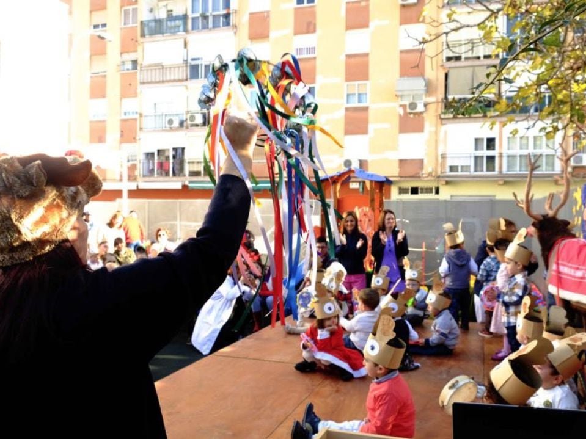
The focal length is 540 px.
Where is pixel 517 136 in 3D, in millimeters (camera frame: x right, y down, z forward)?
(8439, -3127, 20147)

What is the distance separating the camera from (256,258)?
262 inches

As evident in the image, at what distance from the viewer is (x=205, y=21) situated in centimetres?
2326

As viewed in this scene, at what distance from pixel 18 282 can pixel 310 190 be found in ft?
5.54

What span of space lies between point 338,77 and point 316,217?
11407mm

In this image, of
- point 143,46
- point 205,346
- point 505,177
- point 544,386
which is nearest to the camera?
point 544,386

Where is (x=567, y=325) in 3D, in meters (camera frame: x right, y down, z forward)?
(1.82, 0.70, 3.55)

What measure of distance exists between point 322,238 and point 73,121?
2107cm

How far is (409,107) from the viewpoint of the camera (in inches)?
789

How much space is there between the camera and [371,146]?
20833 mm

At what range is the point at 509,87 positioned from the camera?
3.92 metres

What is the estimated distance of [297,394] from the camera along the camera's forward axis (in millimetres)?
4324

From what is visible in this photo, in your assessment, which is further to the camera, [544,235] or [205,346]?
[205,346]

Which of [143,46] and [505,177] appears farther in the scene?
[143,46]

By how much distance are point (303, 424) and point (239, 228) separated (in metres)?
2.66

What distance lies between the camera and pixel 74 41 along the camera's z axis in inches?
1005

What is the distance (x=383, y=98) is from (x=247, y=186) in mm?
20204

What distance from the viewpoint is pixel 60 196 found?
44.0 inches

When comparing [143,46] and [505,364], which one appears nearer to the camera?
[505,364]

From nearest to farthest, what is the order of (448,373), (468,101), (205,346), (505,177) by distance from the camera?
(468,101)
(448,373)
(205,346)
(505,177)

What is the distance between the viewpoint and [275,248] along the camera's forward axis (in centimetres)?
235

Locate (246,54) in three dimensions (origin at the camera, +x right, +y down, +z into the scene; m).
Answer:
(-0.20, -0.70, 2.30)

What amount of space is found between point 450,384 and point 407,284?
4.00 metres
